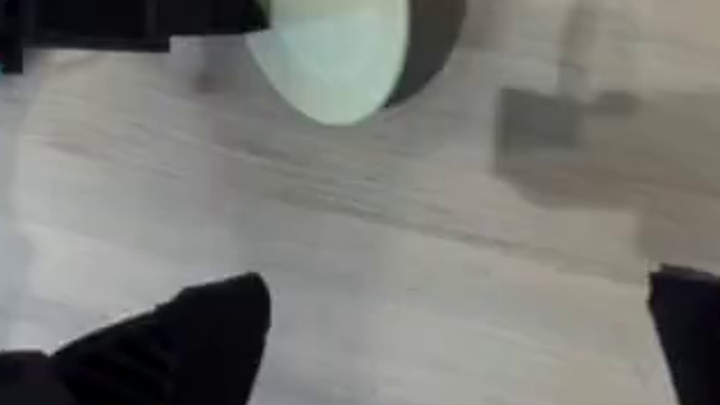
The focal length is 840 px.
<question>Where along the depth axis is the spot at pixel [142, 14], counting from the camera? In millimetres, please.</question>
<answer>331 mm</answer>
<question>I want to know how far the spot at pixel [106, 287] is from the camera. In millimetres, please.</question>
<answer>480 mm</answer>
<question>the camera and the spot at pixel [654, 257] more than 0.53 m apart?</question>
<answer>No</answer>
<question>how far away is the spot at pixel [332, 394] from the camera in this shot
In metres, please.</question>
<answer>0.445 m</answer>
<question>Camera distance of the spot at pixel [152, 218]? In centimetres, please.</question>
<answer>45.5 cm</answer>
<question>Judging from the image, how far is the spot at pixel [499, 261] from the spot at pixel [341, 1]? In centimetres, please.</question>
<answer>13.7 cm</answer>
